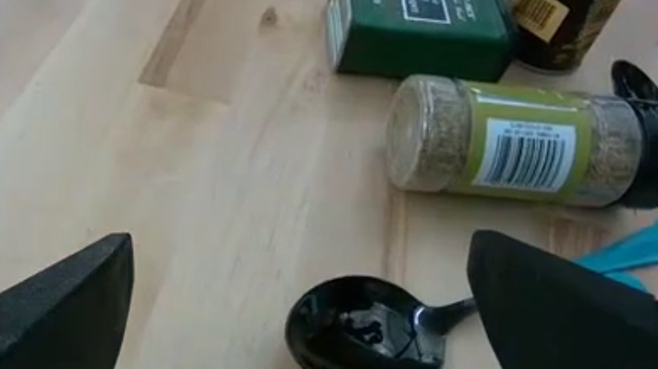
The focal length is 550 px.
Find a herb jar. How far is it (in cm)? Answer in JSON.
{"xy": [486, 139], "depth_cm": 19.4}
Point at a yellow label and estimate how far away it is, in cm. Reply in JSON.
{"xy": [542, 12], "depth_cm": 26.3}
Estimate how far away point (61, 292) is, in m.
0.078
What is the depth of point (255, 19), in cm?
28.6
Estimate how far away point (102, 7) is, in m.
0.279
